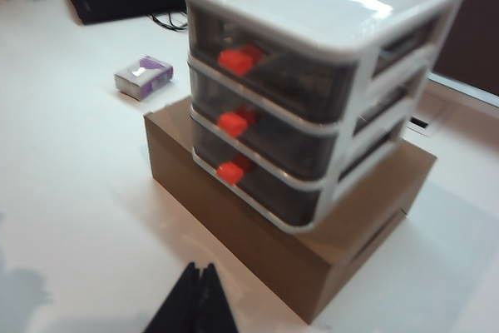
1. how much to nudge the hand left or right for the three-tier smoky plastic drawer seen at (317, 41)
For the three-tier smoky plastic drawer seen at (317, 41): 4.5 cm to the right.
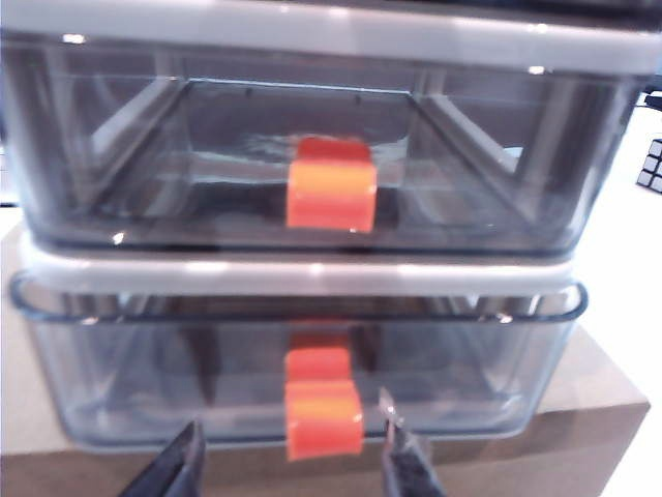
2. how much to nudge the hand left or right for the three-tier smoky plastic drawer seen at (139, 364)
For the three-tier smoky plastic drawer seen at (139, 364): 4.3 cm to the left.
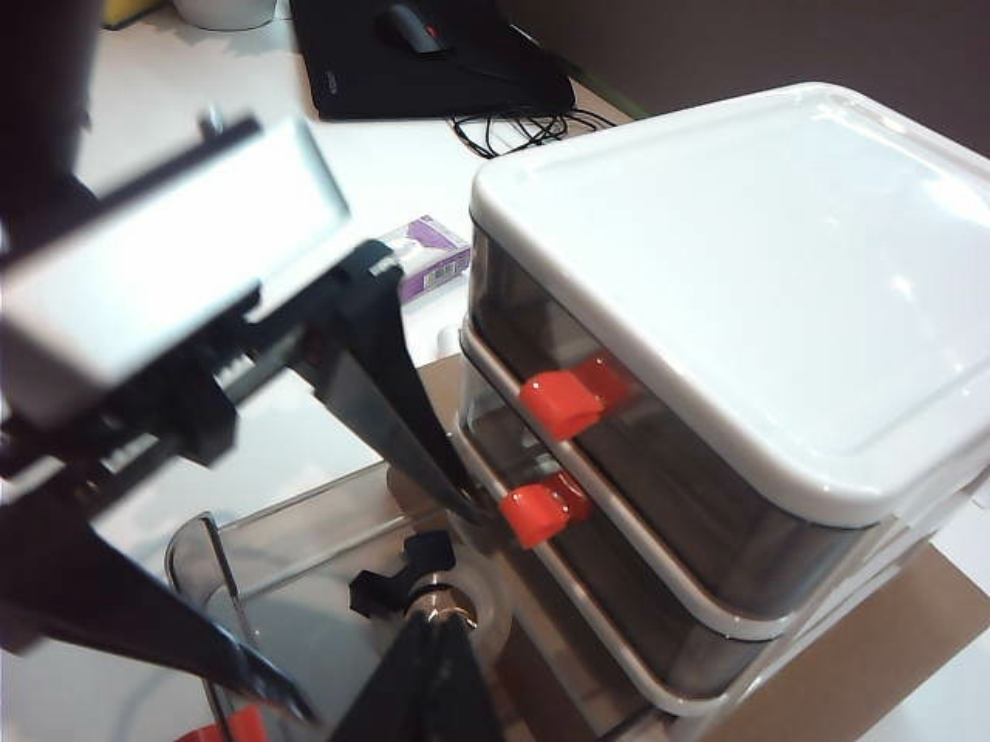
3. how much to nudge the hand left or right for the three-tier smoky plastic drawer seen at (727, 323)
For the three-tier smoky plastic drawer seen at (727, 323): 5.8 cm to the right.
